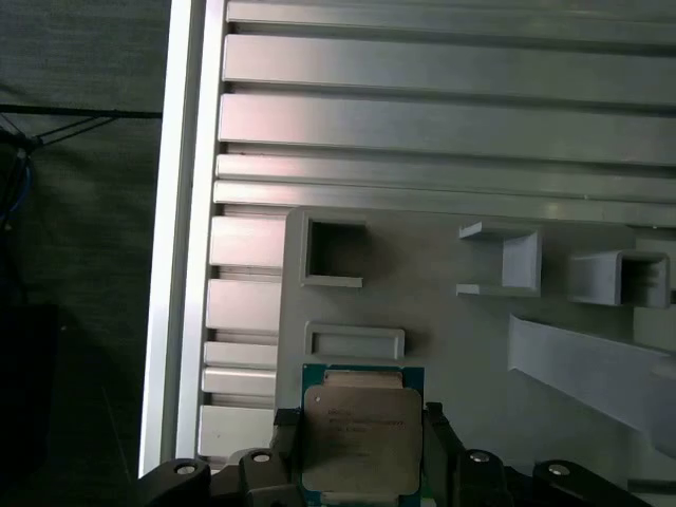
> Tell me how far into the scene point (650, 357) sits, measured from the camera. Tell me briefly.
Measured from the camera, point (650, 357) is 0.138 meters away.
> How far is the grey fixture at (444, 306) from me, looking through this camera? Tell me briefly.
The range from the camera to the grey fixture at (444, 306) is 0.257 meters.
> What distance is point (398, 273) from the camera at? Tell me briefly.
The estimated depth of point (398, 273) from the camera is 0.258 meters.
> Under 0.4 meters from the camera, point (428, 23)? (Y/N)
Y
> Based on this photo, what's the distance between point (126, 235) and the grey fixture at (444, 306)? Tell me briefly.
The estimated distance from the grey fixture at (444, 306) to point (126, 235) is 1.083 meters.
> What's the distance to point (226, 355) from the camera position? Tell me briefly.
Point (226, 355) lies at roughly 0.264 meters from the camera.
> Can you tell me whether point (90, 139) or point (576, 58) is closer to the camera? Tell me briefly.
Checking point (90, 139) against point (576, 58), the one with less depth is point (576, 58).
